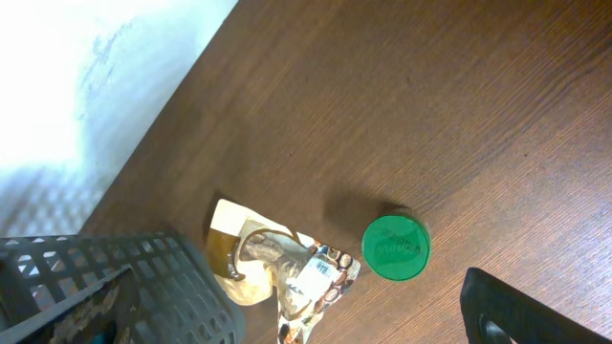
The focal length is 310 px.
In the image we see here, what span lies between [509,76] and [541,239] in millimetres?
180

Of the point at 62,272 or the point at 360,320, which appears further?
the point at 360,320

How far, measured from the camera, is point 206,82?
499 mm

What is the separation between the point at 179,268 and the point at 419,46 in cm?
43.3

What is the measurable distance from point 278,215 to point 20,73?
0.348 metres

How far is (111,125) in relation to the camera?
1.595 ft

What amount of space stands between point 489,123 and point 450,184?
0.263 ft

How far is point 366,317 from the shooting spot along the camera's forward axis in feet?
1.300

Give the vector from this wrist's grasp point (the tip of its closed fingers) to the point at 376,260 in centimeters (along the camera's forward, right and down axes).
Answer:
(21.8, 7.4, 5.5)

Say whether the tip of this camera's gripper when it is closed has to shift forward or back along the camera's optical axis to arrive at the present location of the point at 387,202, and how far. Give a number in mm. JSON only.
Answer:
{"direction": "forward", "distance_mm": 294}

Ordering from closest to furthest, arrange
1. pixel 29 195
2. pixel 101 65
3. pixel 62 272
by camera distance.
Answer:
1. pixel 62 272
2. pixel 101 65
3. pixel 29 195

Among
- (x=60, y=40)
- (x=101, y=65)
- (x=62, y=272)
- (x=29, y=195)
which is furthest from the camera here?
(x=29, y=195)

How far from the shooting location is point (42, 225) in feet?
1.775

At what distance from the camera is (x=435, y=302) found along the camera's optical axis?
0.366 meters

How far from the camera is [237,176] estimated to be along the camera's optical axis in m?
0.474

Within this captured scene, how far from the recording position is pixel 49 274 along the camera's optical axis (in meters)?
0.294

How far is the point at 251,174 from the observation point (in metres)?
0.464

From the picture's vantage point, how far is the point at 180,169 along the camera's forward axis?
1.697 ft

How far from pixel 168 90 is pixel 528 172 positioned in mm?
521

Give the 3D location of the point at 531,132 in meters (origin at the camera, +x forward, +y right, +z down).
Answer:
(0.333, 0.247, -0.042)

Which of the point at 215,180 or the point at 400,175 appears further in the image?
the point at 215,180

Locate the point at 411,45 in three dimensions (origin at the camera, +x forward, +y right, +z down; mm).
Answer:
(381, 134, -155)

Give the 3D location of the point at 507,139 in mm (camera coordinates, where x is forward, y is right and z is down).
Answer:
(341, 226, -35)

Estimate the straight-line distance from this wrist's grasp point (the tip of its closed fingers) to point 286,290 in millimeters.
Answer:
314

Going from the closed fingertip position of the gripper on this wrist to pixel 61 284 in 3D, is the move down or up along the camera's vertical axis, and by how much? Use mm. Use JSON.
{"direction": "down", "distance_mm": 74}

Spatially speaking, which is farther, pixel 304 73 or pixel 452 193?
pixel 304 73

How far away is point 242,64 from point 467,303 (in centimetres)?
45.5
